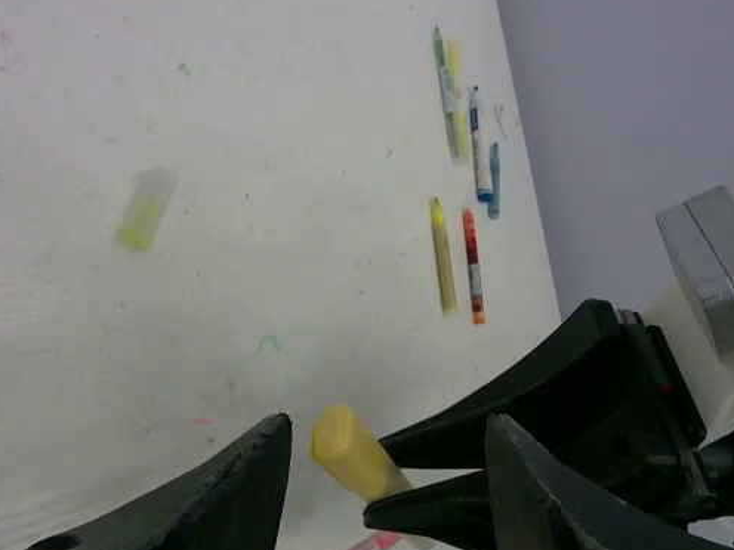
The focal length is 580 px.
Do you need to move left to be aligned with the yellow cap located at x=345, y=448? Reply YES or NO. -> YES
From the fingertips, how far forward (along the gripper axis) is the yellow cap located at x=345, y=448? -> 0.026 meters in the pointing direction.
